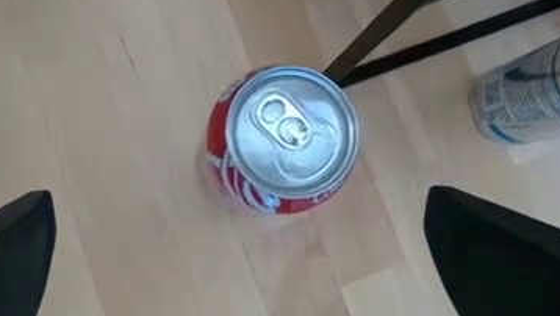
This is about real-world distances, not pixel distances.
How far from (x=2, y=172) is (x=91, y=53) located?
9.5cm

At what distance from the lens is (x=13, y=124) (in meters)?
0.299

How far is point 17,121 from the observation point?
0.300 metres

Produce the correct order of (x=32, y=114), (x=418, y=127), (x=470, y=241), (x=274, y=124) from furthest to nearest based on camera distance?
1. (x=418, y=127)
2. (x=32, y=114)
3. (x=274, y=124)
4. (x=470, y=241)

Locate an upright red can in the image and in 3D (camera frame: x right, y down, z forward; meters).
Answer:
(283,144), at (0.001, -0.006, 0.208)

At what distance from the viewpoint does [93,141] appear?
30.9 cm

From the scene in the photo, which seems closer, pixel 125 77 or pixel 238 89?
pixel 238 89

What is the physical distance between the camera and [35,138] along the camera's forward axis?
0.301 meters

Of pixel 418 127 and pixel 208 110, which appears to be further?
pixel 418 127

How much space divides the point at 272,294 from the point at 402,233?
0.092 m

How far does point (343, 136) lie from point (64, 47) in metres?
0.201

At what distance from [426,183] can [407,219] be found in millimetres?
27

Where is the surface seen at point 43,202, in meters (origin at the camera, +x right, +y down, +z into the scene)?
(-0.046, 0.009, 0.094)

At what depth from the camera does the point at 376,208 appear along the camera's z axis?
0.343 meters

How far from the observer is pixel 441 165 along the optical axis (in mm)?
357

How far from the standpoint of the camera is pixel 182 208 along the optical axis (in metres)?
0.316

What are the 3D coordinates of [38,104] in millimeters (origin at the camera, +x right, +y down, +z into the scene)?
(-154, -34, 304)

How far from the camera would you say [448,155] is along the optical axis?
0.359 meters
